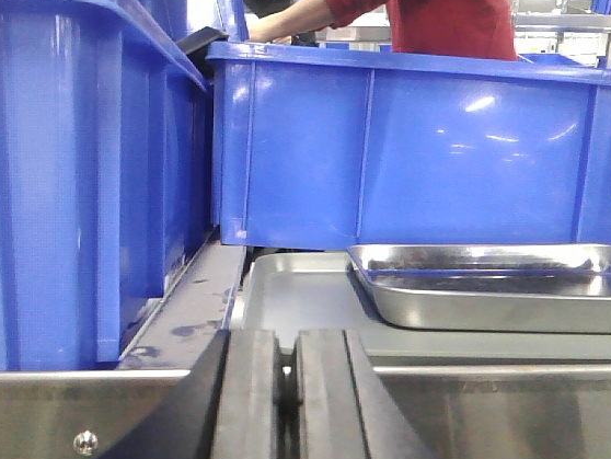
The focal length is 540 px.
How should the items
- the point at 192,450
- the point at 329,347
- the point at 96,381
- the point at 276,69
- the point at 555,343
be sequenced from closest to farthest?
the point at 192,450 < the point at 329,347 < the point at 96,381 < the point at 555,343 < the point at 276,69

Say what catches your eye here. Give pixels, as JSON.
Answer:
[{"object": "shiny silver tray", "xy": [500, 287]}]

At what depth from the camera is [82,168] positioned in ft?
0.710

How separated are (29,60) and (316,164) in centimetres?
30.2

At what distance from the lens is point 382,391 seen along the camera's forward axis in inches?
3.70

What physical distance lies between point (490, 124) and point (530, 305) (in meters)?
0.192

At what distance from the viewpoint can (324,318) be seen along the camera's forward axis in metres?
0.400

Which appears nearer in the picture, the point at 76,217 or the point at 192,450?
the point at 192,450

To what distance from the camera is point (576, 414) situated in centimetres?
23.1

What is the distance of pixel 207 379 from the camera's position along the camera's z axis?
96mm

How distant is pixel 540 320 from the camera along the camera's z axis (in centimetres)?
37.7

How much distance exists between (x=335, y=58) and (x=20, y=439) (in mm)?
353

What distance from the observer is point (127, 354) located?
0.245 m

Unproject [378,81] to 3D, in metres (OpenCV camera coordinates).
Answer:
(0.062, -0.127, 0.460)

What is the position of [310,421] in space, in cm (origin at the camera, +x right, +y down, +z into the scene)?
(0.1, 3.0, 8.5)

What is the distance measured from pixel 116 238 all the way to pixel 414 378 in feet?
0.455

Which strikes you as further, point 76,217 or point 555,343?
point 555,343

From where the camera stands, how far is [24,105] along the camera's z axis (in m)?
0.202
